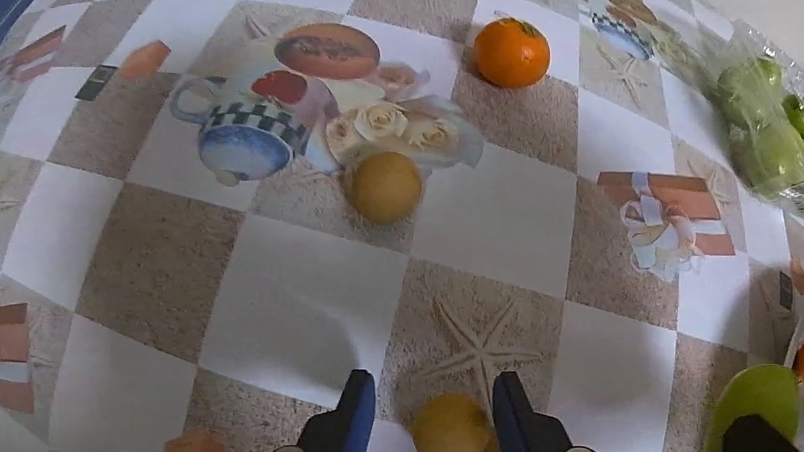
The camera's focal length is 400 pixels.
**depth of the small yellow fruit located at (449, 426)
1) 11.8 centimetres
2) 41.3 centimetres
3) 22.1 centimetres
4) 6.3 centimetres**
1)

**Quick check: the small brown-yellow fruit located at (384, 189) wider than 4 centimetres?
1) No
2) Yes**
1)

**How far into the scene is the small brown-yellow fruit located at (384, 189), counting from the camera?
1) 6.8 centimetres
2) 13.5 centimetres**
2)

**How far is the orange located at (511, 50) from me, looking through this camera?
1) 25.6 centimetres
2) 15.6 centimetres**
2)

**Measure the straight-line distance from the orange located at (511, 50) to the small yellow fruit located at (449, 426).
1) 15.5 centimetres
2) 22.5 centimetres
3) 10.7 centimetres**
1)

